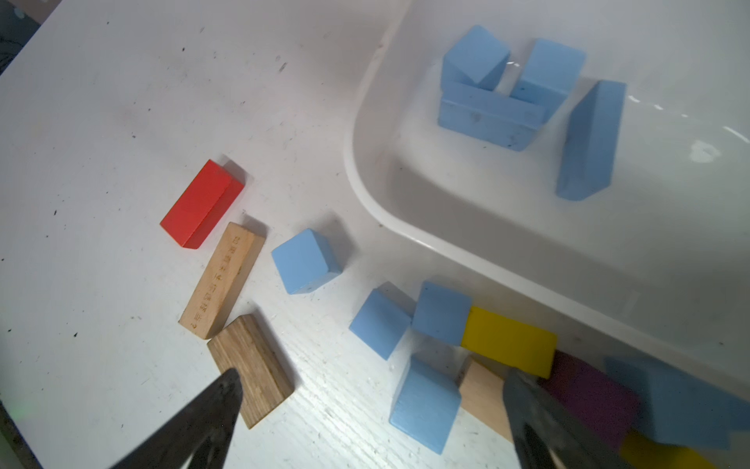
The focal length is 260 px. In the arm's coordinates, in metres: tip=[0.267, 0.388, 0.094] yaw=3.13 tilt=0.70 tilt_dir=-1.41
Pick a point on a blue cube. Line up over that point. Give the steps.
Blue cube: pixel (381, 323)
Spot straight below the gripper: (389, 348)
Error right in the picture ~ -0.004 m
Error up in the picture ~ 0.013 m
Picture right, in the arm's axes = (cos(yaw), sin(yaw)) = (cos(3.13), sin(3.13)) = (-1.000, 0.012)
Picture up, in the arm's axes = (-sin(yaw), cos(yaw)) = (-0.012, -1.000)
Move = error right * picture right + error up * picture up = -0.004 * (-1.000, 0.012) + 0.013 * (-0.012, -1.000) = (0.004, -0.013) m
Goal = tip + move = (0.267, 0.388) + (0.004, -0.013) = (0.271, 0.375) m
Distance to move = sqrt(0.004**2 + (-0.013)**2) = 0.014 m
Lined up before moving (within 0.02 m)? 0.014 < 0.02, so yes
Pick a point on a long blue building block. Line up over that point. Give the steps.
Long blue building block: pixel (488, 116)
Spot straight below the gripper: (389, 348)
Error right in the picture ~ 0.064 m
Error up in the picture ~ 0.130 m
Picture right, in the arm's axes = (cos(yaw), sin(yaw)) = (cos(3.13), sin(3.13)) = (-1.000, 0.012)
Picture up, in the arm's axes = (-sin(yaw), cos(yaw)) = (-0.012, -1.000)
Move = error right * picture right + error up * picture up = 0.064 * (-1.000, 0.012) + 0.130 * (-0.012, -1.000) = (-0.066, -0.129) m
Goal = tip + move = (0.267, 0.388) + (-0.066, -0.129) = (0.201, 0.259) m
Distance to move = sqrt((-0.066)**2 + (-0.129)**2) = 0.145 m
Lined up before moving (within 0.02 m)? 0.145 >= 0.02, so no
